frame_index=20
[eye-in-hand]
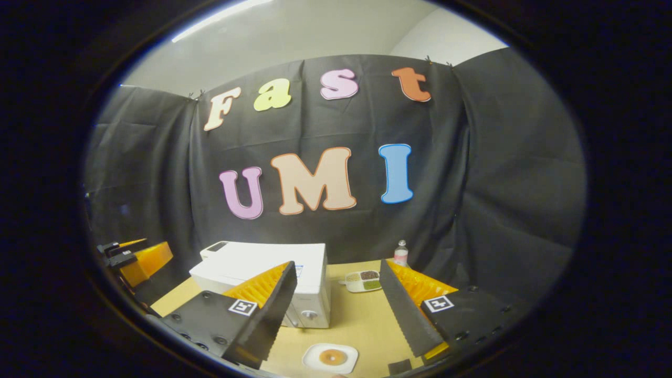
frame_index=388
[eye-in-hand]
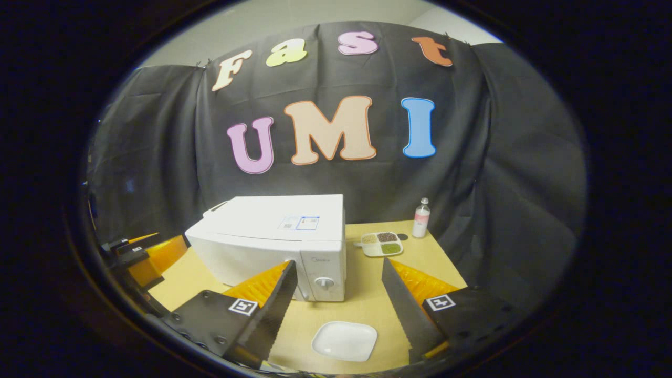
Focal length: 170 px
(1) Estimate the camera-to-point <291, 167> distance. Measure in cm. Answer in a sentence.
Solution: Point <291, 167> appears at a camera distance of 74.0 cm.
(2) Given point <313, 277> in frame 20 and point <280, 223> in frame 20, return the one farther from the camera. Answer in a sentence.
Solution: Looking at point <313, 277> in frame 20 and point <280, 223> in frame 20, the one further back is point <280, 223> in frame 20.
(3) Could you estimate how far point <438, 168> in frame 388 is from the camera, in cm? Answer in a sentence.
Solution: Relative to the camera, point <438, 168> in frame 388 sits at a depth of 66.7 cm.
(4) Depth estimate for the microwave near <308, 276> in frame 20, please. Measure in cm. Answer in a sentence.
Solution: The range from the camera to the microwave near <308, 276> in frame 20 is 38.4 cm.
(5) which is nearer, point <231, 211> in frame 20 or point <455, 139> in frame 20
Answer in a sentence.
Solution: Out of point <231, 211> in frame 20 and point <455, 139> in frame 20, closest to the camera is point <455, 139> in frame 20.
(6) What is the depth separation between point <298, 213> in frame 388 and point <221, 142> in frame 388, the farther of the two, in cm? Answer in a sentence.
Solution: How much farther point <221, 142> in frame 388 is than point <298, 213> in frame 388 from the camera: 28.2 cm.
